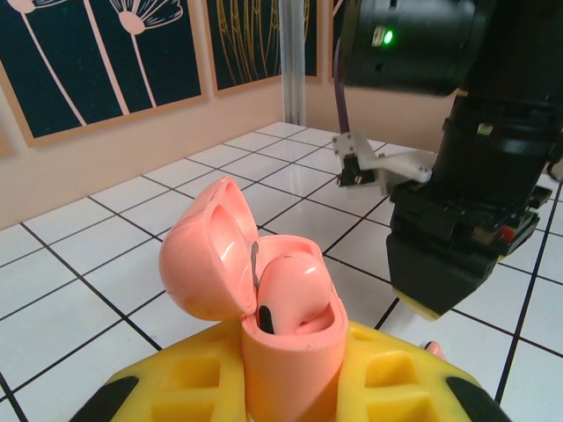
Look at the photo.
Q: What is the depth separation between the surface at 360,245 and the surface at 126,36, the farther of the two?
A: roughly 12.7 cm
Q: What distance separates the surface at 152,340 from the coral-pink charging case seen at 286,352?
A: roughly 29.6 cm
Q: the depth at the surface at 243,315?
A: roughly 6.3 cm
Q: The surface at 243,315 and the surface at 126,36: distance?
A: roughly 62.0 cm
Q: please estimate depth for the coral-pink charging case seen at 286,352
A: roughly 6.0 cm
